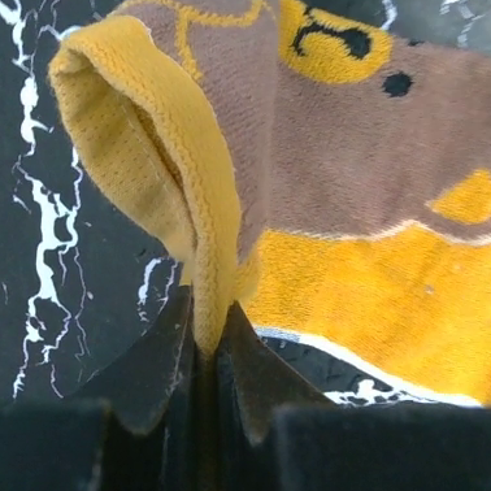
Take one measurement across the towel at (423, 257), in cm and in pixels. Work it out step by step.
True size ≈ 13.2 cm
Endpoints: (390, 373), (483, 57)
Apparent size = √((483 − 390)² + (373 − 57)²) = 329 px
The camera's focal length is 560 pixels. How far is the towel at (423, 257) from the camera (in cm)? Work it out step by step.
Depth = focal length × true size ÷ apparent size = 560 × 13.2 ÷ 329 = 22.5 cm
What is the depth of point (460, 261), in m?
0.22
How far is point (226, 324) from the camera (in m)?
0.11
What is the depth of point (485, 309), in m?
0.22
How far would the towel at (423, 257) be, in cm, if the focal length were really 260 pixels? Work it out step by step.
Depth = focal length × true size ÷ apparent size = 260 × 13.2 ÷ 329 = 10.4 cm
